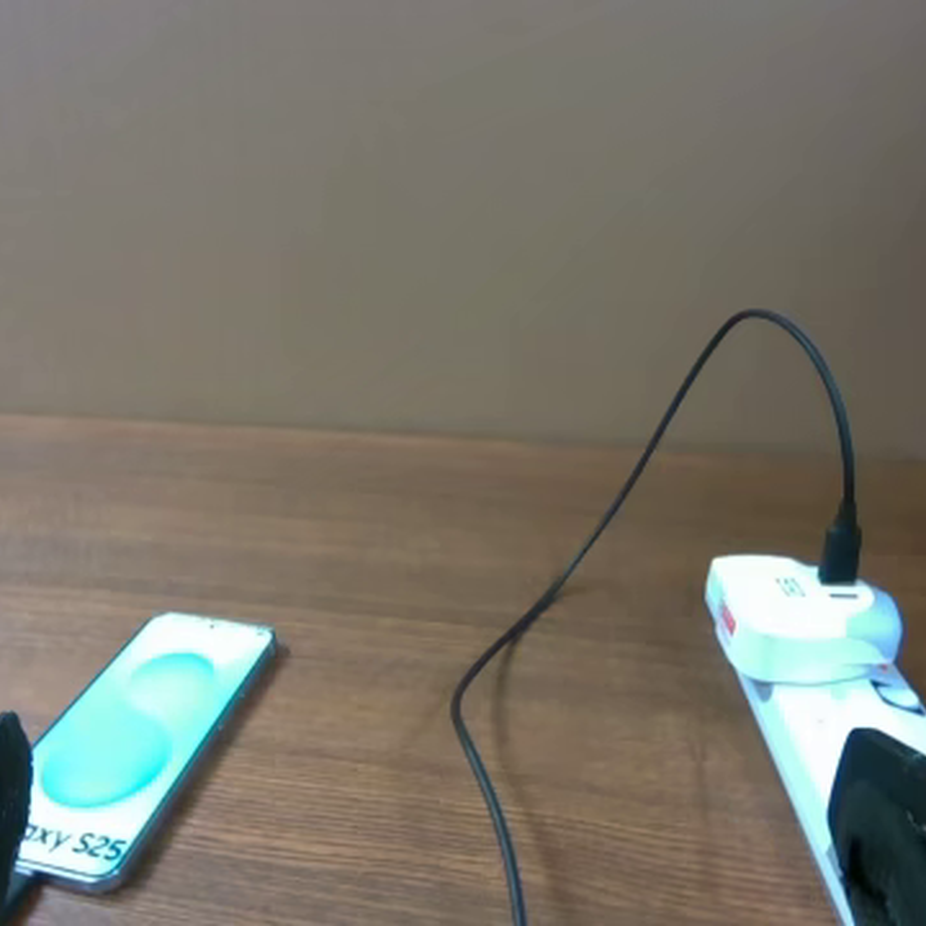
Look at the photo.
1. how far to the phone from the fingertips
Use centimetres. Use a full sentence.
The phone is located 28.7cm from the end effector's fingertips.
